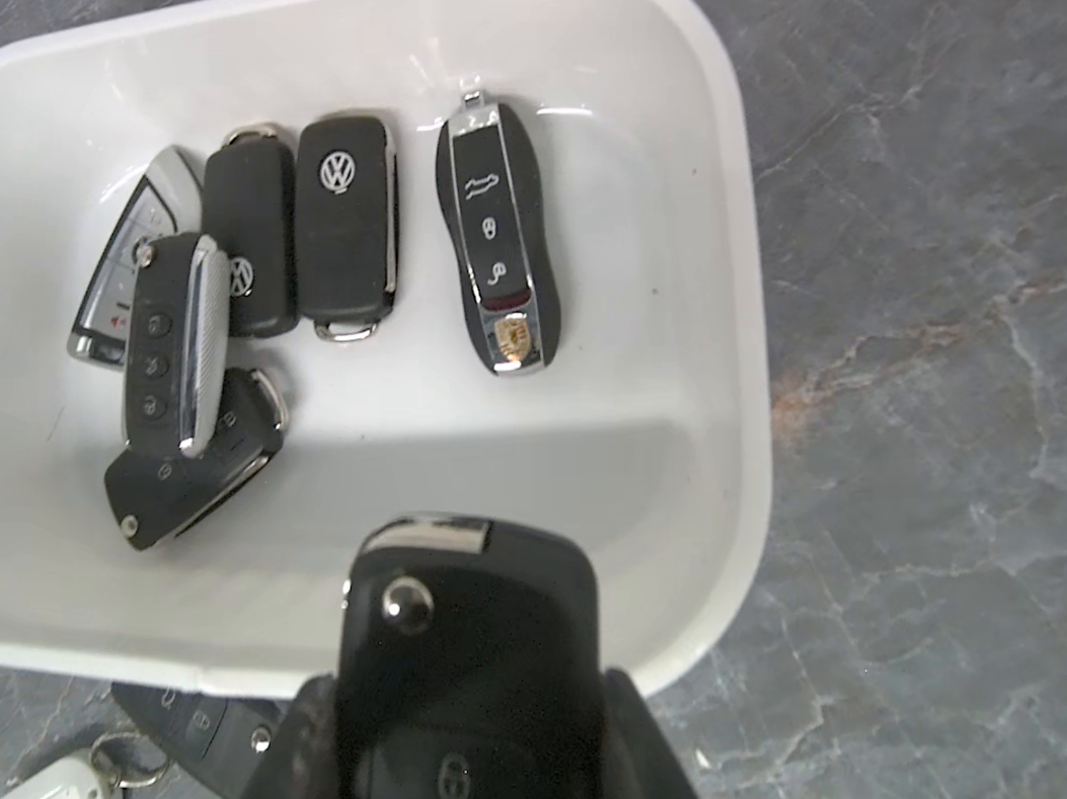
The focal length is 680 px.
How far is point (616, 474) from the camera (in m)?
0.203
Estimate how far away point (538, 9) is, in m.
0.179
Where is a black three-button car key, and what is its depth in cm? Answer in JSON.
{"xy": [466, 691], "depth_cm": 8.1}
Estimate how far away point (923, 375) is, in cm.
18.8
